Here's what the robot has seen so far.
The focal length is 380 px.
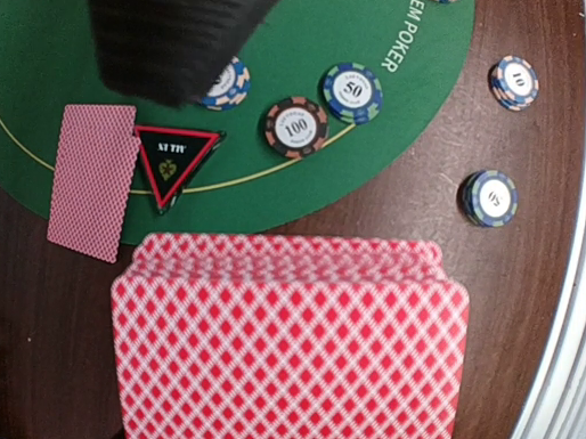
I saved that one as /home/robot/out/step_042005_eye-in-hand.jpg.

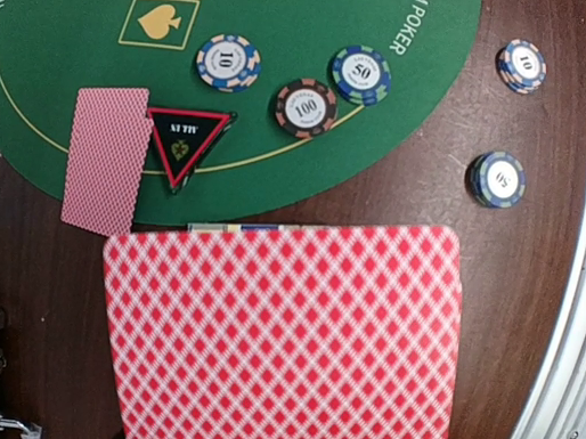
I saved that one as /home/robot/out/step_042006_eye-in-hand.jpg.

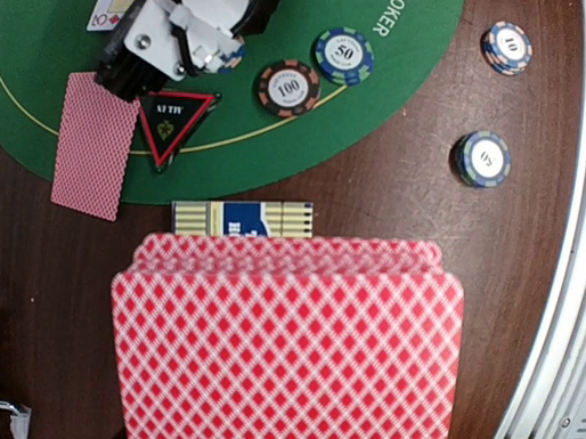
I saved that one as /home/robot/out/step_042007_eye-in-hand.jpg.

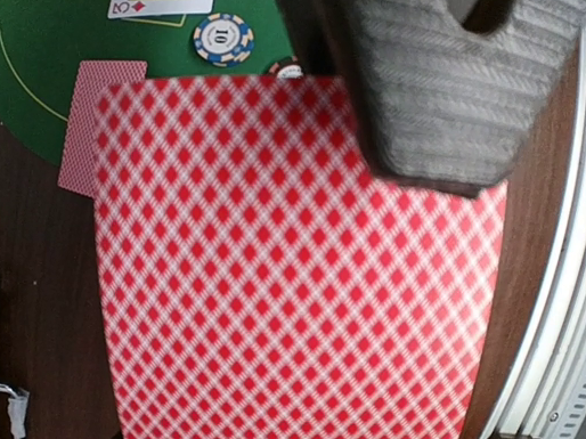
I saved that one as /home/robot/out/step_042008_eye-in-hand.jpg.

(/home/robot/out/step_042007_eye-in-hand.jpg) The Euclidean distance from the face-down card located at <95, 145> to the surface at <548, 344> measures 39.5cm.
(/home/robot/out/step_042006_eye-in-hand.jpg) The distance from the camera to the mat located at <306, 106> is 24.5cm.
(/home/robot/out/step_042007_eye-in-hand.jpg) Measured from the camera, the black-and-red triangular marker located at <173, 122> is 24.6cm away.
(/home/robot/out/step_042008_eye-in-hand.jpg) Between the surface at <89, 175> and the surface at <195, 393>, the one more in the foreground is the surface at <195, 393>.
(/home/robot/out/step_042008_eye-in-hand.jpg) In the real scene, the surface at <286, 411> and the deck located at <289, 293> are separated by 2.1cm, point to point.
